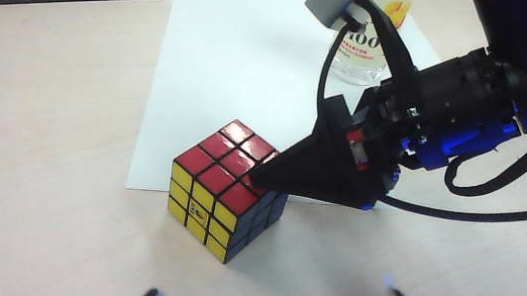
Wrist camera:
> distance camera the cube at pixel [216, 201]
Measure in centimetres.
About 27.6 centimetres.
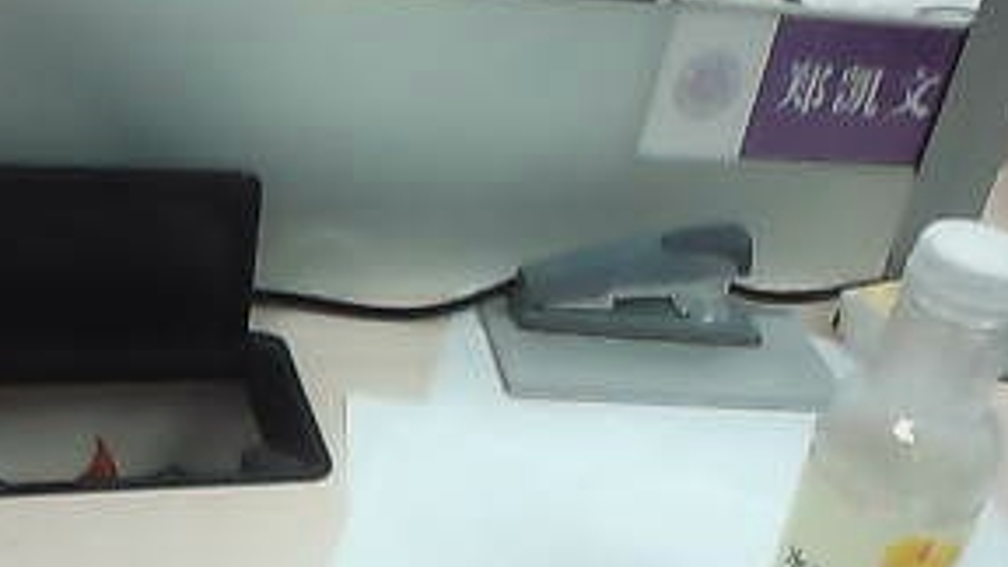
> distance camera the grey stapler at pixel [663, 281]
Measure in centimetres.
About 82.1 centimetres.
